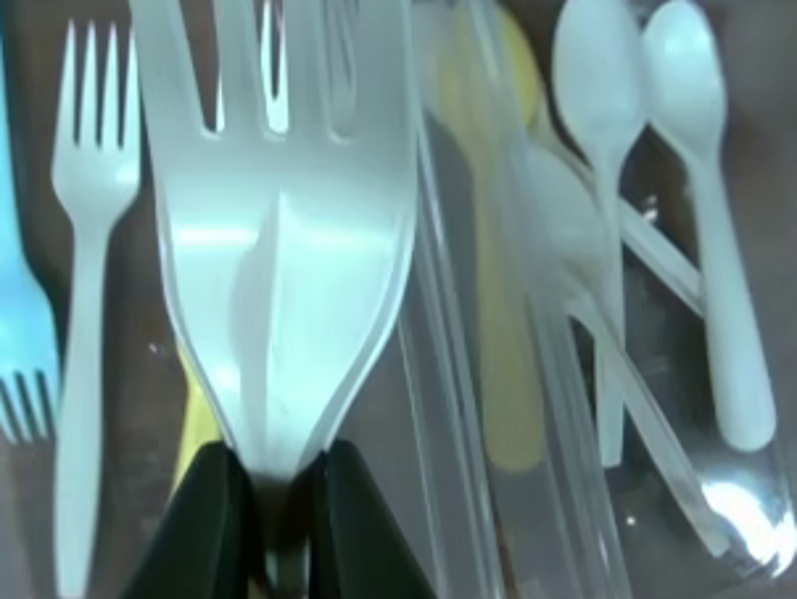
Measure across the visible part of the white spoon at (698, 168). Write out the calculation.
Actual span: about 16.2 cm
Endpoints: (673, 1), (742, 450)
Span in pixels = sqrt((742 - 673)^2 + (450 - 1)^2) = 454 px
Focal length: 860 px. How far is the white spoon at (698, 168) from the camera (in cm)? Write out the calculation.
Distance from the camera = focal length * actual span / span in pixels = 860 * 16.2 / 454 = 30.7 cm
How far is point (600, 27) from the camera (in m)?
0.30
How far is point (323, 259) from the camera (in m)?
0.09
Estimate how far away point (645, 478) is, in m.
0.30
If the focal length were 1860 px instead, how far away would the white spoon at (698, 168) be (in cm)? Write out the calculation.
Distance from the camera = focal length * actual span / span in pixels = 1860 * 16.2 / 454 = 66.4 cm
